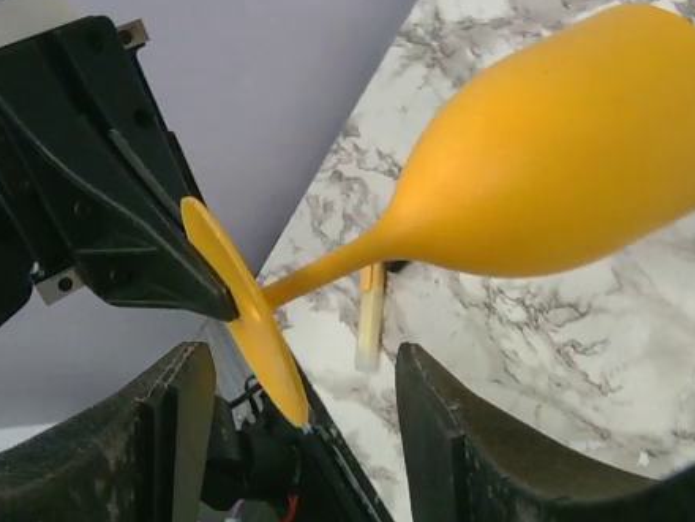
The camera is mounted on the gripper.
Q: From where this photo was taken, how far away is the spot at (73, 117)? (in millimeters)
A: about 213 millimeters
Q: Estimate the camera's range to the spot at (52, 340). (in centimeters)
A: about 75.7 centimeters
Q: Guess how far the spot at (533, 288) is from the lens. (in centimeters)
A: about 46.5 centimeters
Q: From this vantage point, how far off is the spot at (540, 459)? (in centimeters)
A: about 7.7 centimeters
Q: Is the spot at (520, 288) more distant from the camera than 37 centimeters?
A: yes
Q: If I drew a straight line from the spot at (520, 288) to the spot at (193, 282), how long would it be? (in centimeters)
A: about 32.6 centimeters
